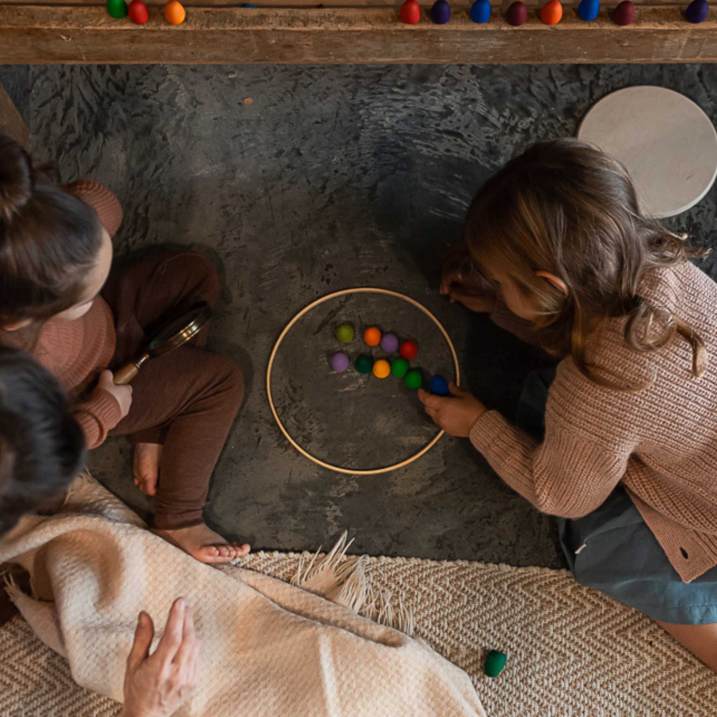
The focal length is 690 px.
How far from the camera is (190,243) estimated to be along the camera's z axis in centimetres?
118

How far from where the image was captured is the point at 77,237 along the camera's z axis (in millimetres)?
768

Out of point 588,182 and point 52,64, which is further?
point 52,64

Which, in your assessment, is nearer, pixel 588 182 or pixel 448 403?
pixel 588 182

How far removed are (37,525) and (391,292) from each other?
26.7 inches

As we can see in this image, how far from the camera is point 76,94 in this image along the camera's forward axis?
1.19m

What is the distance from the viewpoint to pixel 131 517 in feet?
3.77

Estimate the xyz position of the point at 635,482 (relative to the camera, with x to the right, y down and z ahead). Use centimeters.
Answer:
(41, 18, 100)

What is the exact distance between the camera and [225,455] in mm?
1163

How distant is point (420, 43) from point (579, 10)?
25 centimetres

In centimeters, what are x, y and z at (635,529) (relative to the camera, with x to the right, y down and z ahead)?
(42, 26, 105)

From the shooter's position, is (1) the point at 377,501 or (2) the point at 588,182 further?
(1) the point at 377,501

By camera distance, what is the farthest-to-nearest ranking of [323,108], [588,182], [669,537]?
[323,108], [669,537], [588,182]

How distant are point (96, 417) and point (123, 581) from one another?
274 mm

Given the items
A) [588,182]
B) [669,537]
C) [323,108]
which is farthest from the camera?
[323,108]

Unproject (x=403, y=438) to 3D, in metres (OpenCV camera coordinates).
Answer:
(0.08, 0.13, 1.16)

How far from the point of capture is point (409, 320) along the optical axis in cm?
116

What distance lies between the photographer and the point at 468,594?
44.5 inches

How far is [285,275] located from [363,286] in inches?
5.3

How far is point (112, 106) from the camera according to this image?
1.19 meters

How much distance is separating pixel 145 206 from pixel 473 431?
670mm

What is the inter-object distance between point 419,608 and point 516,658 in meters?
0.17

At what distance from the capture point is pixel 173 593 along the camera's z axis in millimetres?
1080
